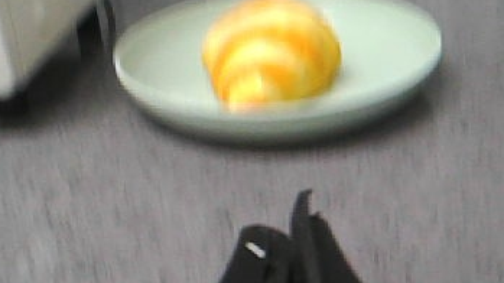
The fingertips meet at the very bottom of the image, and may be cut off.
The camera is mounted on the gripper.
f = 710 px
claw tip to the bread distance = 27.7 centimeters
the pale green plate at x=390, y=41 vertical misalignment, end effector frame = down by 6.7 centimeters
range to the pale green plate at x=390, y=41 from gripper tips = 36.3 centimeters
